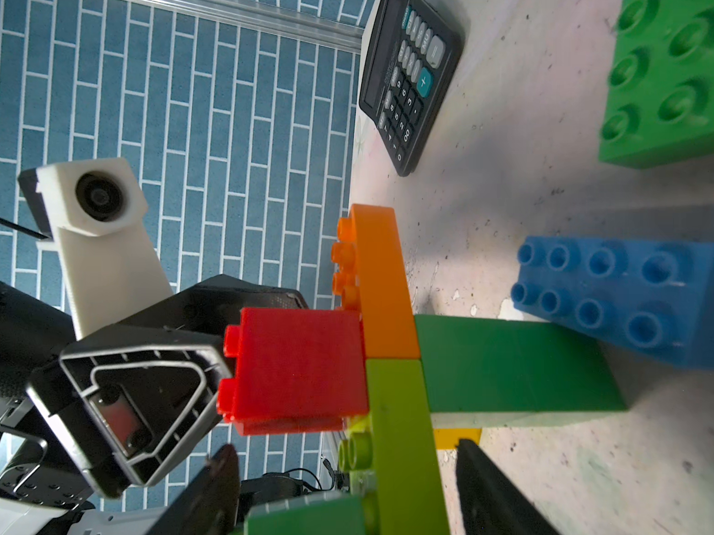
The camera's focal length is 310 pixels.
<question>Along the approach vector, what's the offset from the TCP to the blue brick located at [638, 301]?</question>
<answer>1.8 centimeters</answer>
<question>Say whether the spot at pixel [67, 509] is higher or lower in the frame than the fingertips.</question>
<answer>Lower</answer>
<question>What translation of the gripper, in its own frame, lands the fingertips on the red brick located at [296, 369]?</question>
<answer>Left 1.4 centimeters, up 2.2 centimeters, forward 1.0 centimeters</answer>
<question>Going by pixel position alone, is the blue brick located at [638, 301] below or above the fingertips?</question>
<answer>Above</answer>
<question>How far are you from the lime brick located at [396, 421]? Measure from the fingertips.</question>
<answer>2.0 centimeters</answer>
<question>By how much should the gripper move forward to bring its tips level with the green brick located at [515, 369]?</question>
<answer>2.2 centimeters</answer>
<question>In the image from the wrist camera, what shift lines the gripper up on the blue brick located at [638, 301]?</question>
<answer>Right 8.8 centimeters, up 4.1 centimeters</answer>
